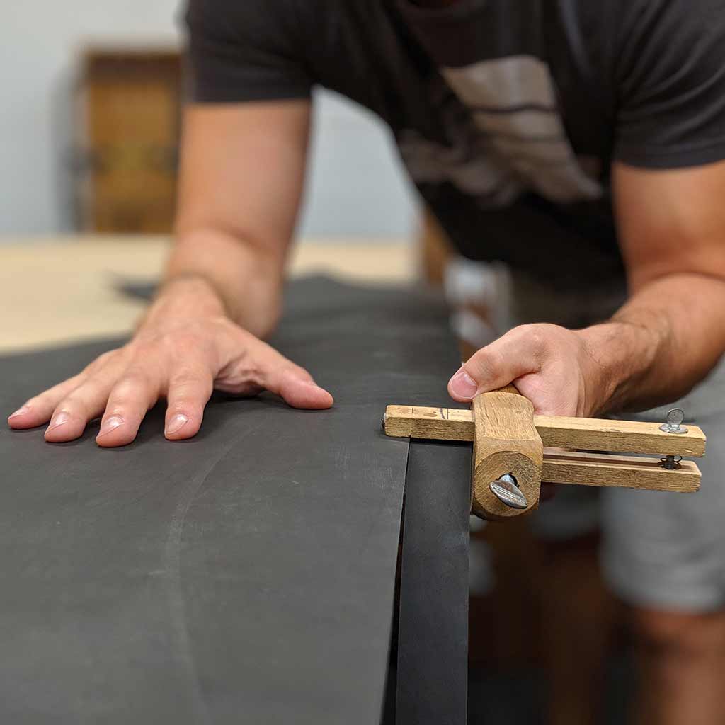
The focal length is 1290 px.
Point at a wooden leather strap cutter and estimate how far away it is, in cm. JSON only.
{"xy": [544, 455], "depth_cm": 87.9}
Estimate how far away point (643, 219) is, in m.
1.100
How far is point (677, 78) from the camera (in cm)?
105.6
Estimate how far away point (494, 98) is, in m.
1.167
